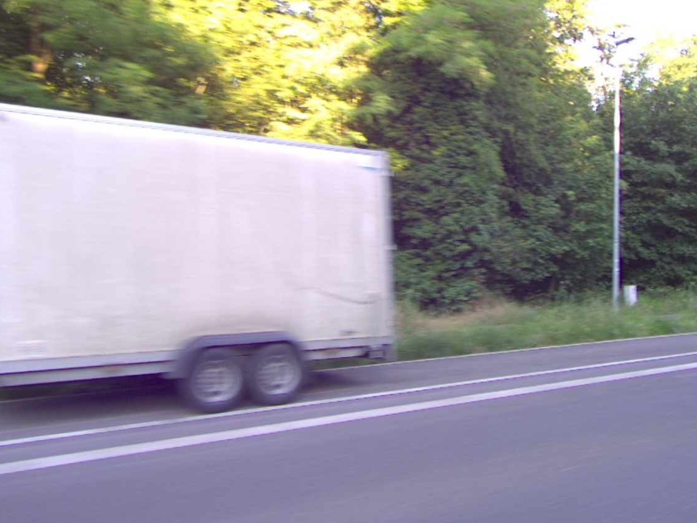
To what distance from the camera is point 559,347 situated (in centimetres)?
1102

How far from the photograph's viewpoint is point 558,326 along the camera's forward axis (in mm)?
13186

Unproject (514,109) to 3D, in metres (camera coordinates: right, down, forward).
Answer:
(5.14, -4.58, 19.51)

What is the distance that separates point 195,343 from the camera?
6.05 metres

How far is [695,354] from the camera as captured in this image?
10.3 meters

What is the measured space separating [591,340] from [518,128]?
392 inches

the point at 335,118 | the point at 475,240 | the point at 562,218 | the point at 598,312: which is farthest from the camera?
the point at 562,218

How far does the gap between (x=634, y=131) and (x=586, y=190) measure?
21.8 ft

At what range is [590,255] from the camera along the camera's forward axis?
75.1 feet

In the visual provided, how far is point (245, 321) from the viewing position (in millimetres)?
6492

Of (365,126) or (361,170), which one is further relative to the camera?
(365,126)

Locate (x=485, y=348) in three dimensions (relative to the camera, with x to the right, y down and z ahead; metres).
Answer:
(2.32, 1.44, 10.79)

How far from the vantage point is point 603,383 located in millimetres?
7658

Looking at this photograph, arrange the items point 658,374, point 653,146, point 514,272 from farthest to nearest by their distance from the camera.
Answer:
1. point 653,146
2. point 514,272
3. point 658,374

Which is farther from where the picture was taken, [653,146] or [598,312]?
[653,146]

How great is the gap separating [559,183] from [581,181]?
0.70 meters

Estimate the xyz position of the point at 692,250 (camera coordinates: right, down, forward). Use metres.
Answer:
(13.21, -0.43, 24.88)

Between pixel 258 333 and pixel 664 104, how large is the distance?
79.4ft

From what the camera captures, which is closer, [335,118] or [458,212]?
[335,118]

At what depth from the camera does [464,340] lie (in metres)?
11.0

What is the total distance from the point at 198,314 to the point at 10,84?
771 cm

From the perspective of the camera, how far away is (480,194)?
683 inches

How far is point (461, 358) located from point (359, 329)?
2.78m
